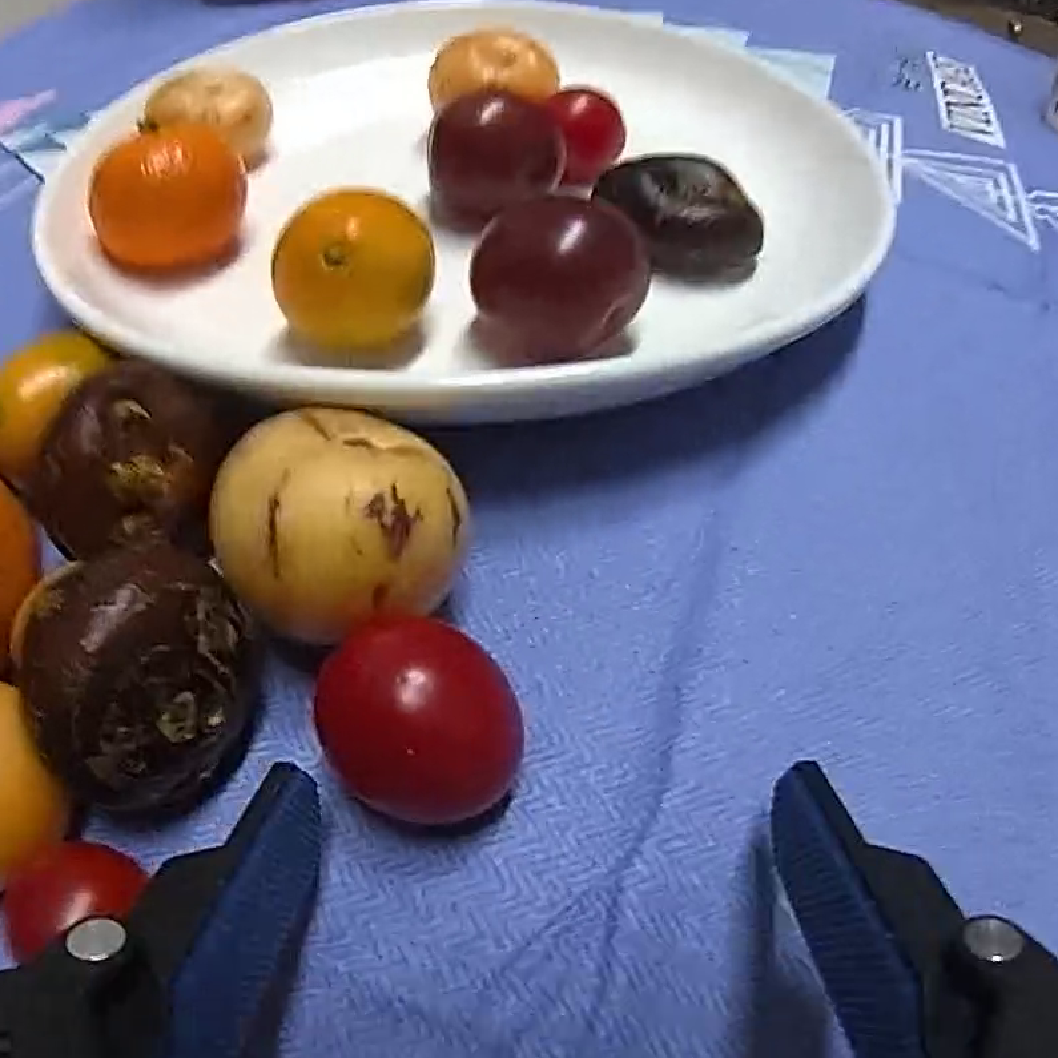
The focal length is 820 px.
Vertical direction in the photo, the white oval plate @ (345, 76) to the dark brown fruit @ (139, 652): down.
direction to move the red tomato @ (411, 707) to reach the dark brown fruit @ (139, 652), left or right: left
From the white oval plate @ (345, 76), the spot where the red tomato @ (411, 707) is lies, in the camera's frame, 0.062m right, 0.219m down and 0.166m back.
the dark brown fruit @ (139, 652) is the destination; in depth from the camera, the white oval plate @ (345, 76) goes closer
